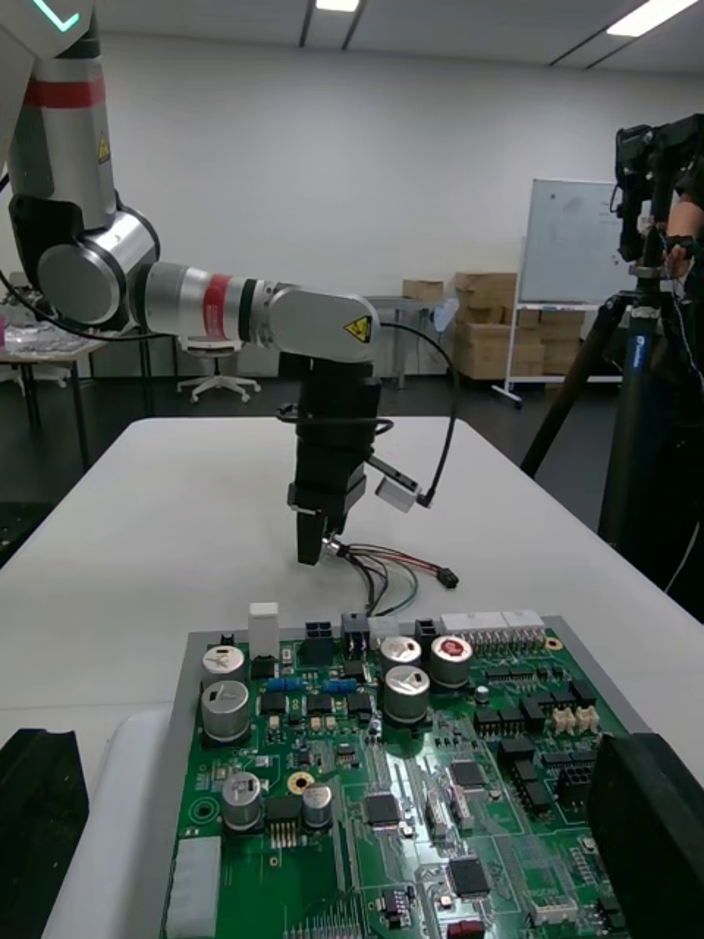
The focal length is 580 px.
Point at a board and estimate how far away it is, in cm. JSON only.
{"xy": [348, 878], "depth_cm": 17.2}
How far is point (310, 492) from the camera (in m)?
0.605
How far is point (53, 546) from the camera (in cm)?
67.6
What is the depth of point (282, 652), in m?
0.270
